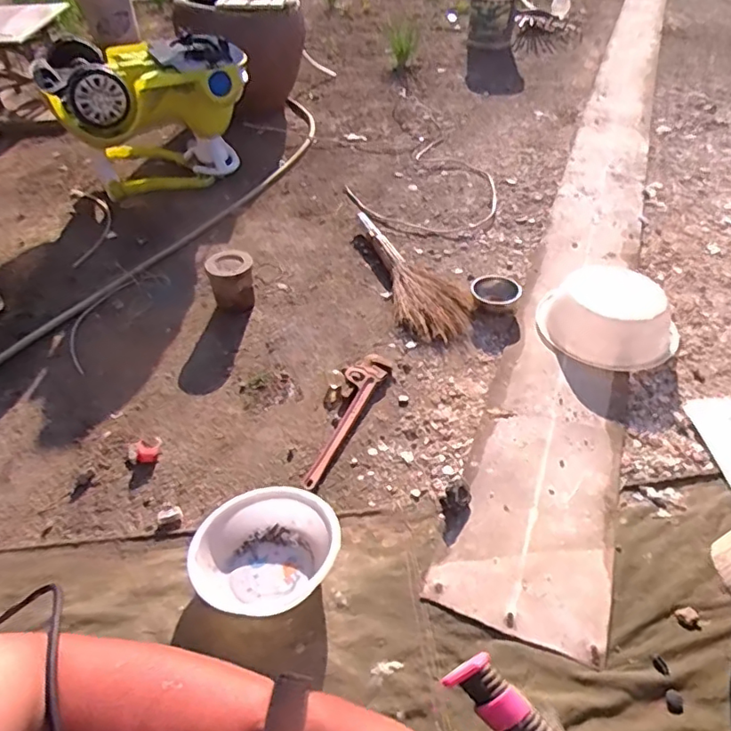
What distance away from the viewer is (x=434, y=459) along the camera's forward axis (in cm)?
116.8

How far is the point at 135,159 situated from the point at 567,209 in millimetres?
1706

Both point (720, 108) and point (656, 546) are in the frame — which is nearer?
point (656, 546)

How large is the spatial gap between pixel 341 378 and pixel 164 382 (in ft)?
1.490

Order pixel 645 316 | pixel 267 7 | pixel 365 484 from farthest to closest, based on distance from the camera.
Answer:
pixel 267 7
pixel 645 316
pixel 365 484

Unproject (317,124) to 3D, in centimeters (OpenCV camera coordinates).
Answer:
(-20.9, -103.7, 235.1)

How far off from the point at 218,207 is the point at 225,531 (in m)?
1.376

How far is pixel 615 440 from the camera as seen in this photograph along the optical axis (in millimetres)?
1164

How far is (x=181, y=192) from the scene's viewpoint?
205.9cm

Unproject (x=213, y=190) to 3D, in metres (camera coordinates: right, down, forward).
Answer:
(-0.573, -0.661, 2.062)

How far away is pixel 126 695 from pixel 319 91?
2747 mm

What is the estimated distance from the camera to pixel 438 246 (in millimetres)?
1726

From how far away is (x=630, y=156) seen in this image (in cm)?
206.4

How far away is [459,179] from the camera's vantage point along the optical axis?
78.64 inches

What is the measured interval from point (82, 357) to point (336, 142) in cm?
136.3

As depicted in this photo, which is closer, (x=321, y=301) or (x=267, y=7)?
(x=321, y=301)

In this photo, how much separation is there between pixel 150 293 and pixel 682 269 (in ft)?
5.225

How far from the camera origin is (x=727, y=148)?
2060mm

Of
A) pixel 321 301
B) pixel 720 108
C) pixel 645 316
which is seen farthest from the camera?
pixel 720 108

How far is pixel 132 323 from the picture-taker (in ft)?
5.105

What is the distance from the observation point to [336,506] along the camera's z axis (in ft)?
3.595

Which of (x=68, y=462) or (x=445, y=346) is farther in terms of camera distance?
(x=445, y=346)

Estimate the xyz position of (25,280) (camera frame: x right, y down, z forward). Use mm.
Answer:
(-1056, -264, 1694)
